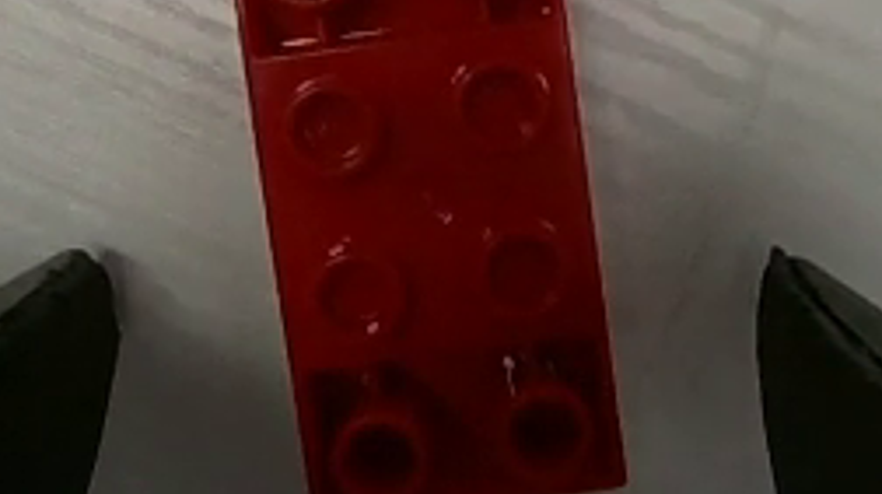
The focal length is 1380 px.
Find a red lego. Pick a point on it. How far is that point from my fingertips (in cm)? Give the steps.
Where the fingertips would meet: pixel (432, 289), depth: about 14.9 cm
Red lego: pixel (407, 64), depth: about 13.2 cm
Ahead = object depth - fingertip depth = 13.2 - 14.9 = -1.7 cm
Right of the fingertips: about -0.2 cm
Down from the fingertips: about -2.3 cm
Straight-line distance = sqrt(ahead^2 + right^2 + down^2) = sqrt((-1.7)^2 + (-0.2)^2 + (-2.3)^2) = 2.9 cm
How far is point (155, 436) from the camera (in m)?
0.15
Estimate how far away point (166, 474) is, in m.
0.15
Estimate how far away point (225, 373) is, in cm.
15.2
